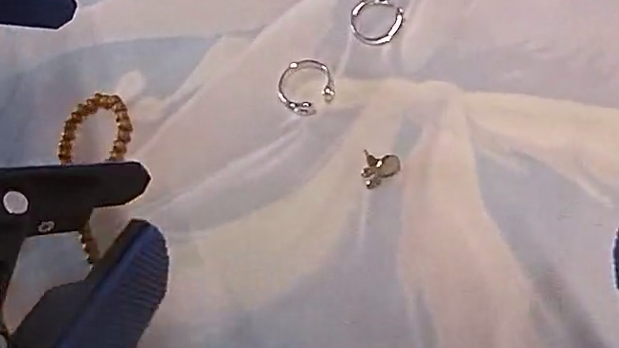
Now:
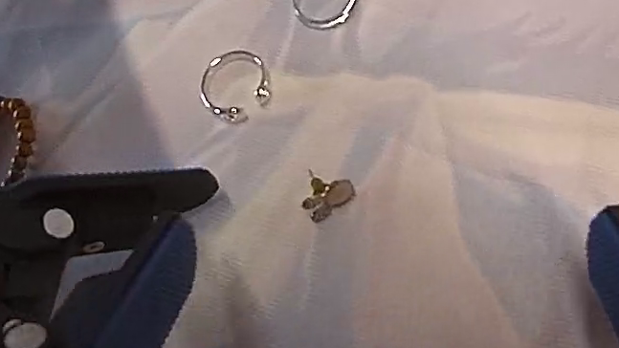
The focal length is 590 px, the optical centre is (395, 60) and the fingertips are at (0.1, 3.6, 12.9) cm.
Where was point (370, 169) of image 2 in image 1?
[411, 149]
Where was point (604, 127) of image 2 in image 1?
[588, 120]
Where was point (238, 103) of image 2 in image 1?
[309, 100]
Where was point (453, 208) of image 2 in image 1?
[474, 179]
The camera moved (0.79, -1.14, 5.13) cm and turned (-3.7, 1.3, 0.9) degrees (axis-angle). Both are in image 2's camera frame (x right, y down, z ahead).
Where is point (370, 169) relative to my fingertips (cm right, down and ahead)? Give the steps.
In image 1: (411, 149)
Lens distortion: small
With the camera's turn undone = (411, 149) rotated by (3.7, -1.3, -0.9) degrees = (399, 110)
Disparity in y = 110 - 169 = -59 px
Pixels from centre = 110 - 60 = 50 px
Depth = (focal length * move down - pixels from centre * move ahead) / disparity = (590 * (-1.14) - 50 * 5.13) / (-59) = (-672.6 - 256.5) / (-59) = -929.1 / (-59) = 15.7 cm
Right of the camera = (x - centre x) * depth / focal length = (370 - 395) * 15.7 / 590 = -0.7 cm
Down from the camera = (y - centre y) * depth / focal length = (169 - 60) * 15.7 / 590 = 2.9 cm
Offset = (right, down, depth) - fingertips = (-0.7, 2.9, 15.7) - (0.1, 3.6, 12.9) = (-0.8, -0.7, 2.8) cm
If I closed now, would that point be between the fingertips? no
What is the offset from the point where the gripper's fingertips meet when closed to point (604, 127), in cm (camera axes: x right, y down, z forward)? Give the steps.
In image 1: (588, 120)
Lens distortion: small
With the camera's turn undone = (588, 120) rotated by (3.7, -1.3, -0.9) degrees = (573, 79)
Disparity in y = 79 - 127 = -48 px
Pixels from centre = 79 - 60 = 19 px
Depth = (focal length * move down - pixels from centre * move ahead) / disparity = (590 * (-1.14) - 19 * 5.13) / (-48) = (-672.6 - 97.47) / (-48) = -770.07 / (-48) = 16.0 cm
Right of the camera: about 5.9 cm
Down from the camera: about 1.9 cm
Offset = (right, down, depth) - fingertips = (5.9, 1.9, 16.0) - (0.1, 3.6, 12.9) = (5.8, -1.7, 3.1) cm
If I closed now, would that point be between the fingertips? no
